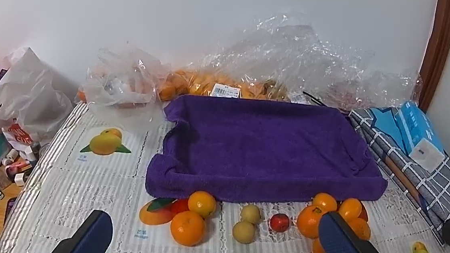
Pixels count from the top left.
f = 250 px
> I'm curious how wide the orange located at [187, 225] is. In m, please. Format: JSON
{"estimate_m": 0.04}
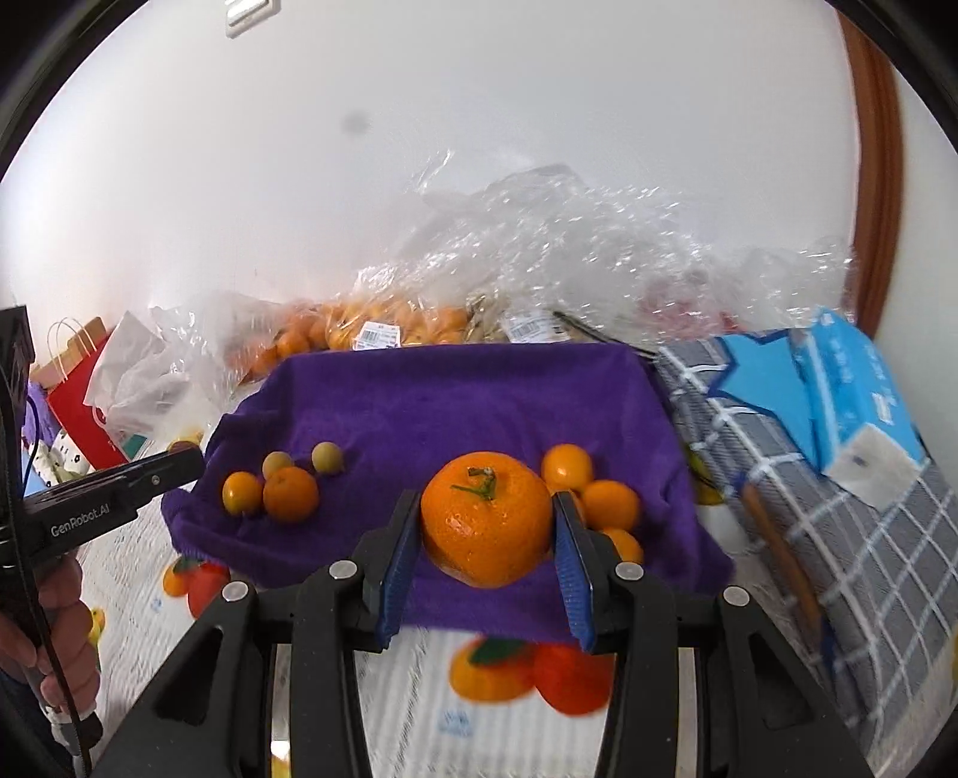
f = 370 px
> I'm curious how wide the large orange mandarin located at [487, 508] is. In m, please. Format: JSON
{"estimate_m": 0.04}
